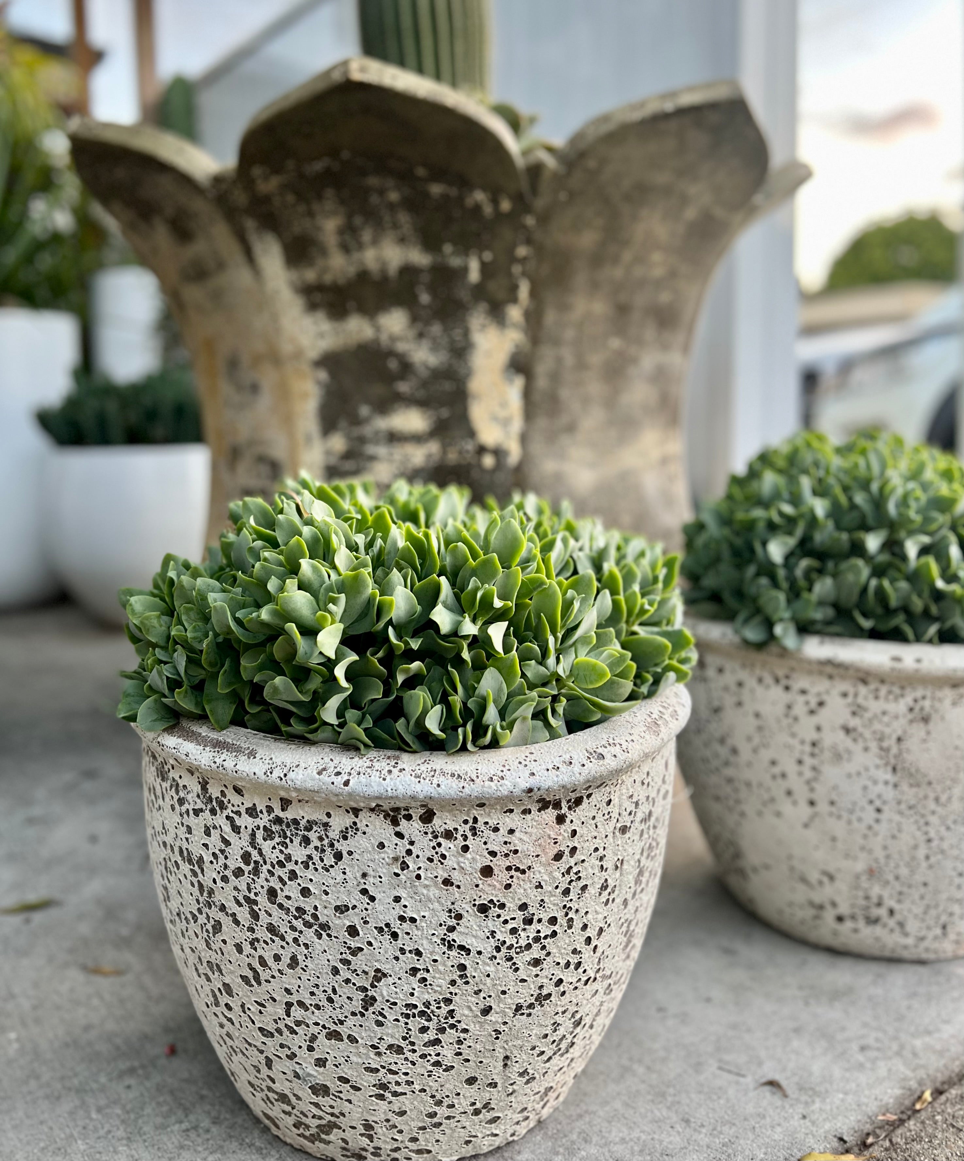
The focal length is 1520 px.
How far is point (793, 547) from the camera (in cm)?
133.1
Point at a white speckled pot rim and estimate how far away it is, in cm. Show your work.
Location: (431, 764)
Edges: (148, 745), (682, 727)
Span in the image = sqrt((682 - 148)**2 + (745 - 727)**2) = 534 px
Physical span ~ 35.8 cm
Distance from the camera = focal length * physical span / span in the image = 1520 * 35.8 / 534 = 101.9 cm
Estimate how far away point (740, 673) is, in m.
1.330
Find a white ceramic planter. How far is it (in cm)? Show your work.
Location: (123, 516)
Edges: (60, 578), (205, 444)
Span in the image = sqrt((205 - 60)**2 + (578 - 444)**2) = 197 px
Physical span ~ 32.4 cm
Distance from the camera = focal length * physical span / span in the image = 1520 * 32.4 / 197 = 250.0 cm
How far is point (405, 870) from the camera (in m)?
1.013
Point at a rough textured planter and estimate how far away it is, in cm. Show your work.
Location: (444, 285)
Edges: (136, 250), (699, 296)
Span in the image = sqrt((699 - 136)**2 + (296 - 250)**2) = 565 px
Physical span ~ 58.0 cm
Distance from the camera = focal length * physical span / span in the image = 1520 * 58.0 / 565 = 156.0 cm
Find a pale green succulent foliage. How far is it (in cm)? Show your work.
Location: (406, 620)
Edges: (131, 629), (679, 615)
Span in the image = sqrt((679 - 131)**2 + (629 - 615)**2) = 548 px
Physical span ~ 38.3 cm
Distance from the camera = focal length * physical span / span in the image = 1520 * 38.3 / 548 = 106.2 cm
